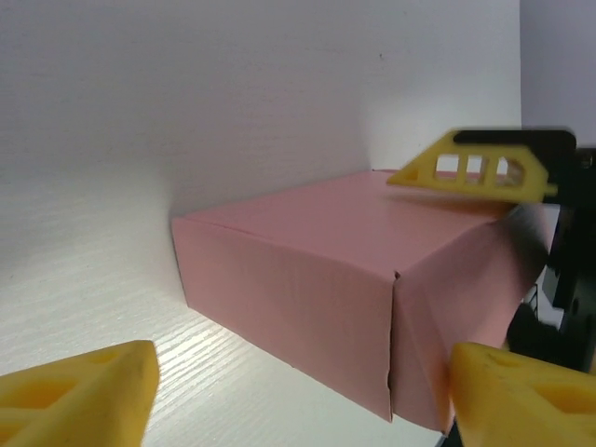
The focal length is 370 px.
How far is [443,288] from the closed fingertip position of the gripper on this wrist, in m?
0.041

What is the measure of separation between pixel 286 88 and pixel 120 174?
0.096 metres

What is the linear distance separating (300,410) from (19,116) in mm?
192

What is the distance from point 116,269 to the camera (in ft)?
0.437

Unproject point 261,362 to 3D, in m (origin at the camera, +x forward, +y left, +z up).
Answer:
(0.186, 0.017, -0.071)

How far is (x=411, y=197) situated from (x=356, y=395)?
0.088 metres

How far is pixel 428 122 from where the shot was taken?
30.4cm

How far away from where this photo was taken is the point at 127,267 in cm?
13.6

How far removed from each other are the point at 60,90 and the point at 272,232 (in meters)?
0.083

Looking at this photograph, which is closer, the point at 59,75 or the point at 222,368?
the point at 59,75

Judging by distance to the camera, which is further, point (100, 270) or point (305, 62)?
point (305, 62)

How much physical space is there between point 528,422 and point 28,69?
0.508 ft

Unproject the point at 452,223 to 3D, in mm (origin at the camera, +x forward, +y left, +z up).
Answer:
(116, -50, 0)

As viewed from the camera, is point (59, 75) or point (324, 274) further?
point (59, 75)

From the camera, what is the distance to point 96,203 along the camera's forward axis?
0.127 metres

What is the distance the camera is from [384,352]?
3.40 inches

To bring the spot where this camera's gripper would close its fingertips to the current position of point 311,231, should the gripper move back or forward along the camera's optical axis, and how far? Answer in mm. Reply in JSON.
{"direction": "forward", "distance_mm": 21}

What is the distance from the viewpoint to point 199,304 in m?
0.146

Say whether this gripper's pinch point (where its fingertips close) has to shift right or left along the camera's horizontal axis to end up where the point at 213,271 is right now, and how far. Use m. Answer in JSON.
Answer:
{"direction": "left", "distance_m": 0.031}

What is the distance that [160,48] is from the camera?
0.460 ft

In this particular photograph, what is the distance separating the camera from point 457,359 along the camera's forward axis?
8.8 cm

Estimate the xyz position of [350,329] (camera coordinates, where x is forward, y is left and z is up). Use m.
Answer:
(0.092, -0.014, -0.027)

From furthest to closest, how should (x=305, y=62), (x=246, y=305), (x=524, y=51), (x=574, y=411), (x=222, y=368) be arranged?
(x=524, y=51) → (x=305, y=62) → (x=222, y=368) → (x=246, y=305) → (x=574, y=411)

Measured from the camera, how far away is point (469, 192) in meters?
0.140

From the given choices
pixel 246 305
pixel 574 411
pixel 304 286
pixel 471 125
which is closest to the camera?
pixel 574 411

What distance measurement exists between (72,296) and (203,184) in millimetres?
65

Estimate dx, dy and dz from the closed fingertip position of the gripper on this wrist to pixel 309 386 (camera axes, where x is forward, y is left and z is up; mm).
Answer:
(120, -7, -61)
